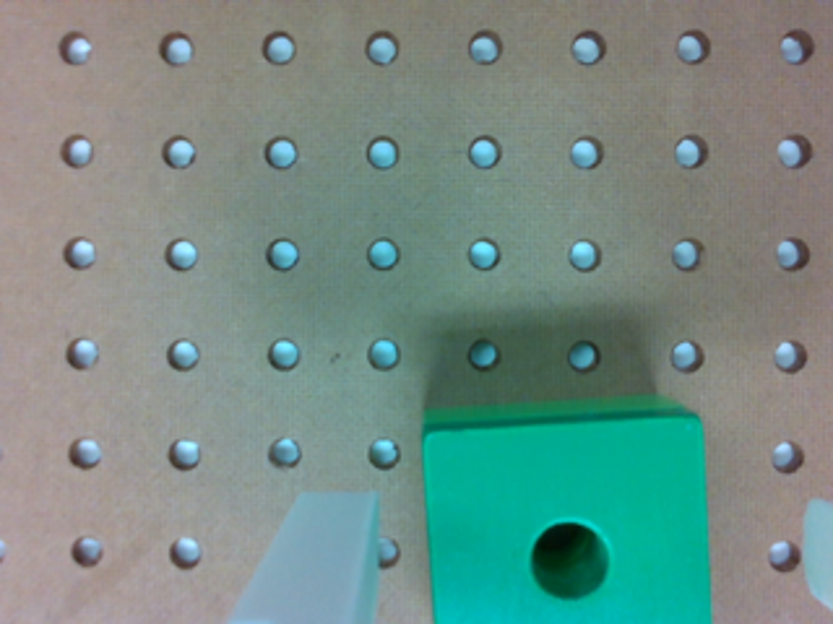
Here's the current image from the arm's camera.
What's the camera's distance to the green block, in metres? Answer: approximately 0.171 m
